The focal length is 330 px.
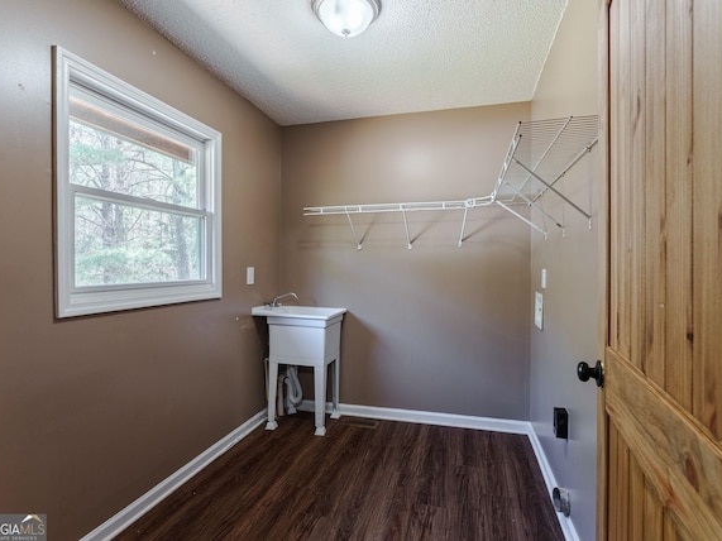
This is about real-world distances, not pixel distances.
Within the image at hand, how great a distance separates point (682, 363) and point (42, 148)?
6.35 feet

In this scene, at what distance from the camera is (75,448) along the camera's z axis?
4.53ft

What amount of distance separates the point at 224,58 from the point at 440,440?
9.03ft

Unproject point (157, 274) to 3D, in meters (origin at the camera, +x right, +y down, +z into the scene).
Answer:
(-1.09, 0.02, 1.83)

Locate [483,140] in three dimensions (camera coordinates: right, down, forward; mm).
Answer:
(900, -946, 2397)

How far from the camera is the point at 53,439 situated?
51.7 inches

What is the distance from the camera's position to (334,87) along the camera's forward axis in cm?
223

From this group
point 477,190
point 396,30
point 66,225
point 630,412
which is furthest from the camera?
point 477,190

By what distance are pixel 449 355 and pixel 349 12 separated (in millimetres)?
2171

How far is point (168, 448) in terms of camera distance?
1.81m

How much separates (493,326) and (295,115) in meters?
2.22

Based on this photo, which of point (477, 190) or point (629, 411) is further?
point (477, 190)

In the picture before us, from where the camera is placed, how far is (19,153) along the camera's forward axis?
47.3 inches

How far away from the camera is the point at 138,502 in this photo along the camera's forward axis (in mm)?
1629

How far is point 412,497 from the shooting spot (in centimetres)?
172

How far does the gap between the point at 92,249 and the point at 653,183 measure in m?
1.94

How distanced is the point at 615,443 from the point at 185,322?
1.96 meters

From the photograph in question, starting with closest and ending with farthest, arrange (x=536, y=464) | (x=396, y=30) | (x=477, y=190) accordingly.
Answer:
(x=396, y=30), (x=536, y=464), (x=477, y=190)

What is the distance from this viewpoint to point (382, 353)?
8.57ft

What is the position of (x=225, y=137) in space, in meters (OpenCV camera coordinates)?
(-0.88, -0.88, 2.21)

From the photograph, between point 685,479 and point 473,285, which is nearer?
point 685,479

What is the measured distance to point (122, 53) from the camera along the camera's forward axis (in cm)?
155

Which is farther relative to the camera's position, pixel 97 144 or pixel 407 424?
pixel 407 424
